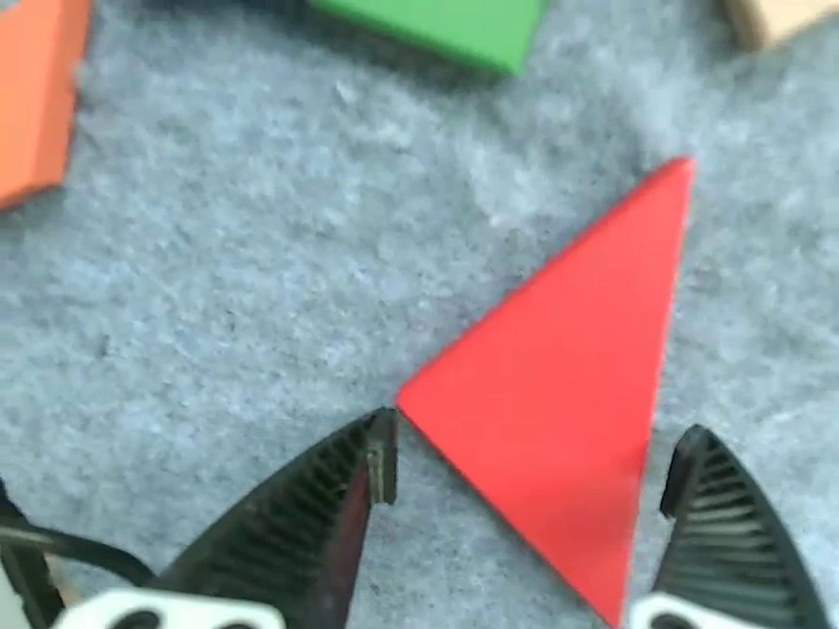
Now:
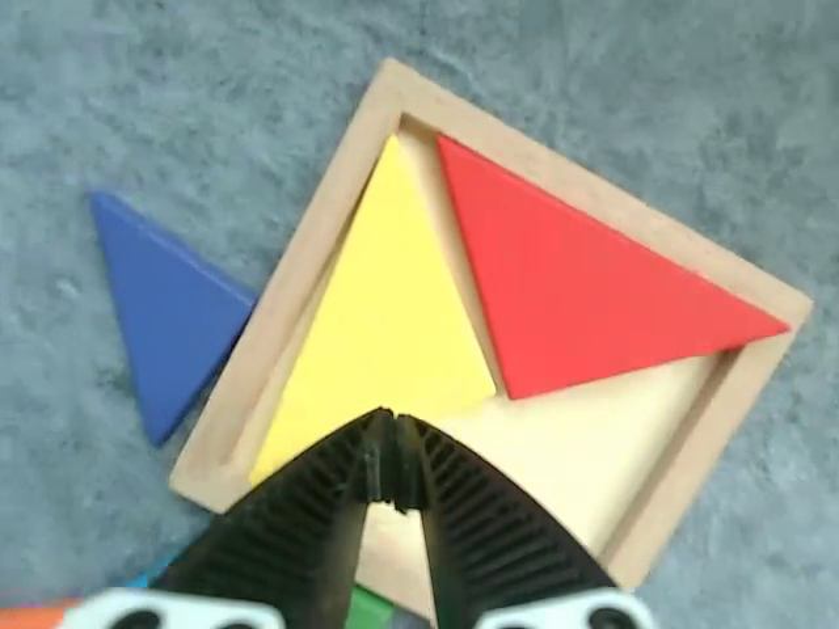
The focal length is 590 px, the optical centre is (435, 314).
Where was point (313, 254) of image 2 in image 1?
out of view
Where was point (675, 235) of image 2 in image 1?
out of view
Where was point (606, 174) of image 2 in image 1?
out of view
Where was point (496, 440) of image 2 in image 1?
out of view
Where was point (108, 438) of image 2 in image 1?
out of view
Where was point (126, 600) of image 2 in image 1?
on the gripper
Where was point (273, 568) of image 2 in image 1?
on the gripper
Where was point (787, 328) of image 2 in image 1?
out of view
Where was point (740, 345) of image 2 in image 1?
out of view
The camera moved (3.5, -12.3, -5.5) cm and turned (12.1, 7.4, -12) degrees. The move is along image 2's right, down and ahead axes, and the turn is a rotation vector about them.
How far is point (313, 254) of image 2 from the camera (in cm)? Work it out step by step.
Same point in image 1: out of view, so can't triangulate
Depth ≈ 14.3 cm
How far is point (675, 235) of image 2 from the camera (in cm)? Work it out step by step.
Same point in image 1: out of view, so can't triangulate
Depth ≈ 14.3 cm
